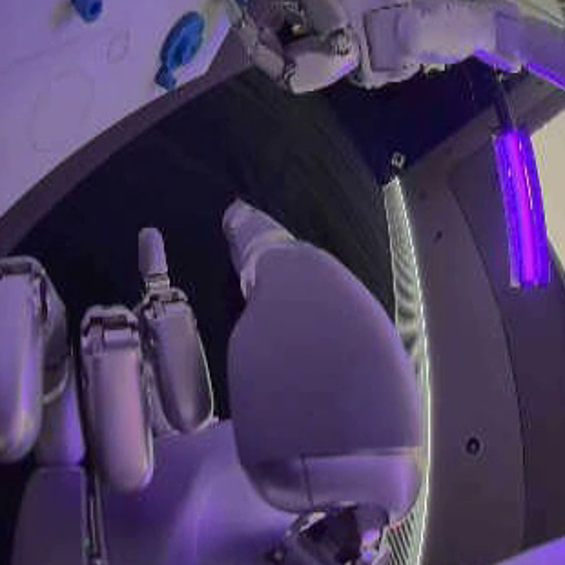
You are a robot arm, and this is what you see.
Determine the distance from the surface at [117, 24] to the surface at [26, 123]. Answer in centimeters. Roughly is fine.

The distance is about 9 centimetres.

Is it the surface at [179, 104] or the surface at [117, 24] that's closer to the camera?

Should be the surface at [117, 24].

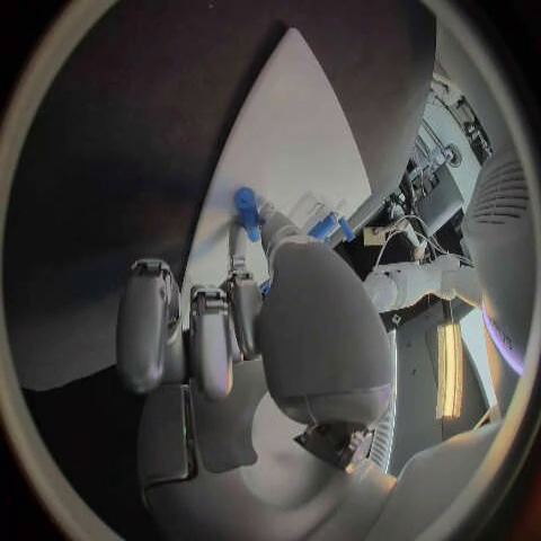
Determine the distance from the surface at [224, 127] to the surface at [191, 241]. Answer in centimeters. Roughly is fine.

The distance is about 8 centimetres.

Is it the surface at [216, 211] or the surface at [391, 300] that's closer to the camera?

Should be the surface at [216, 211].

